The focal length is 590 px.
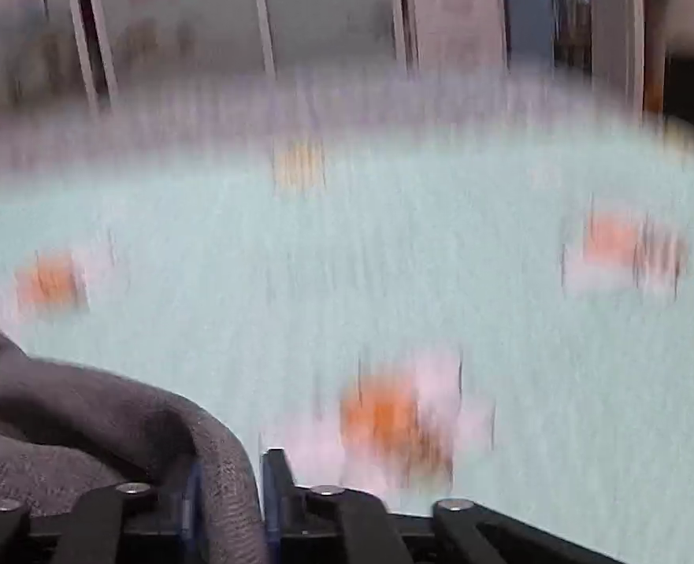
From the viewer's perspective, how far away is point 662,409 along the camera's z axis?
0.322 metres

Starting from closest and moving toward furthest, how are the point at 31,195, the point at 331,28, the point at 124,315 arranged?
the point at 124,315
the point at 31,195
the point at 331,28

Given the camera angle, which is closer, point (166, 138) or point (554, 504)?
point (554, 504)

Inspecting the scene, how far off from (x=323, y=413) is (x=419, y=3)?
2.201 meters

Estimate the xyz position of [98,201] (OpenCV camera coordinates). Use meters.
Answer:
(-0.334, -0.115, 0.744)

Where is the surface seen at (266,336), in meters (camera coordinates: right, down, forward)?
(-0.058, 0.040, 0.425)

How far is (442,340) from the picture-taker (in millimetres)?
404

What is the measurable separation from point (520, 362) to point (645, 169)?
464 mm

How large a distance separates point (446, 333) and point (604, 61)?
2.900m

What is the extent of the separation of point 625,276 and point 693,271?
0.075 m

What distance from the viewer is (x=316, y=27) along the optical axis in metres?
2.225

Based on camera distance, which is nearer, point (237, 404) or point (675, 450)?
point (675, 450)

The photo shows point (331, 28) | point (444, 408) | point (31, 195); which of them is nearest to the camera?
point (444, 408)

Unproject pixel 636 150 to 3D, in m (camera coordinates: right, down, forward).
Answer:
(0.416, -0.188, 0.750)

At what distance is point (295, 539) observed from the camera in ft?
0.282

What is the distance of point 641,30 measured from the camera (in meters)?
2.103

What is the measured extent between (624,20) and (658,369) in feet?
8.177

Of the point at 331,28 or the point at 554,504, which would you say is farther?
the point at 331,28

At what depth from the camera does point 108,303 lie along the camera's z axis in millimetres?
489

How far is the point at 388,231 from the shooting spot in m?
0.573

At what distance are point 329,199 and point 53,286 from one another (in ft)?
1.035

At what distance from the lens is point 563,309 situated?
426 millimetres

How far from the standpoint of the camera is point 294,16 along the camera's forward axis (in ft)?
7.218
